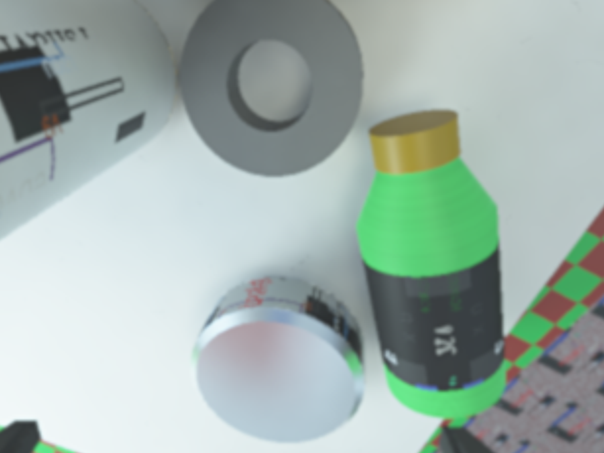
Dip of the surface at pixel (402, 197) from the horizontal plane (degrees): 37 degrees
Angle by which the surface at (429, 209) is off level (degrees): 29 degrees
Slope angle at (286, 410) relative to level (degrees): 0 degrees
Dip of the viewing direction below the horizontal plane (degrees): 64 degrees
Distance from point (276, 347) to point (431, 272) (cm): 8.0cm
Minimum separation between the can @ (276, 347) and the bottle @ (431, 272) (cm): 0.9cm
